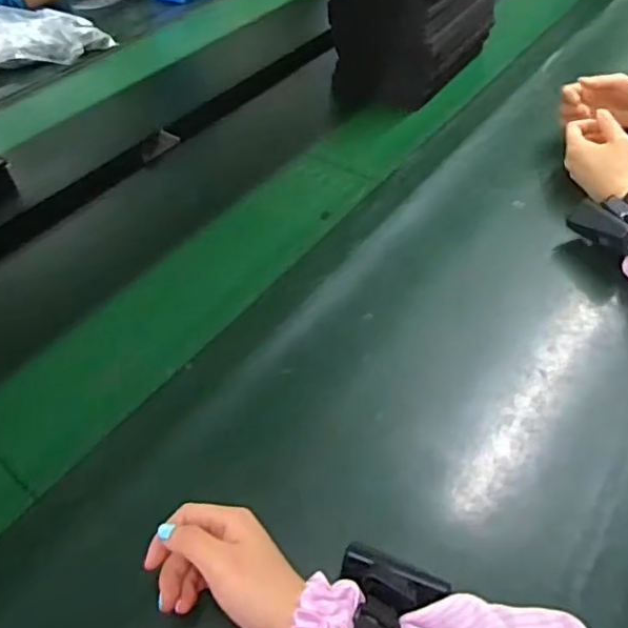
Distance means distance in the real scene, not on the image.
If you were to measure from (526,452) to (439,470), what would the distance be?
0.242ft

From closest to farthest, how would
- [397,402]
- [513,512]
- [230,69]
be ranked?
[513,512], [397,402], [230,69]

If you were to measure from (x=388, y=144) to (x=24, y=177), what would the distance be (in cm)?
49.4

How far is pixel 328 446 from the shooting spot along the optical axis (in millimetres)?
511

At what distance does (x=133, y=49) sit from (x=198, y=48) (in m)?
0.138

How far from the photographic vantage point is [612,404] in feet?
1.742

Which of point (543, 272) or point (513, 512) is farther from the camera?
point (543, 272)

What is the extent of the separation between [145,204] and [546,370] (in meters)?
0.540

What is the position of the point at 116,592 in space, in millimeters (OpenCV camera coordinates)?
(-140, 191, 451)

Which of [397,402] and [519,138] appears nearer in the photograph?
[397,402]

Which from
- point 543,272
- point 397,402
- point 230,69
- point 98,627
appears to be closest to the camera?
point 98,627

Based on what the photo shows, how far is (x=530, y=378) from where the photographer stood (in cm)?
55.2

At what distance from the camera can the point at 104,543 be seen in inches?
18.68

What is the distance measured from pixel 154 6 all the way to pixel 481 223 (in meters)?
0.912

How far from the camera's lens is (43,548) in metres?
0.470

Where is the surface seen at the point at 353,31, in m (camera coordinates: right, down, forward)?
(0.056, -0.401, 0.795)

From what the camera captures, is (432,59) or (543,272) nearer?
(543,272)

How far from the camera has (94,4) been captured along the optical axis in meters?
1.071

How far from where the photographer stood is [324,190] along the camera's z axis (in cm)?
71.4

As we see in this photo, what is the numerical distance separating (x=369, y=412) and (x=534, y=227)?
31.2 centimetres

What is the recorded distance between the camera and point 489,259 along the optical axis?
0.644 meters

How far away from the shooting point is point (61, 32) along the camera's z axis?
94.5 centimetres

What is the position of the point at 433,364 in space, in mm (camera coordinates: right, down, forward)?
(108, 41, 553)
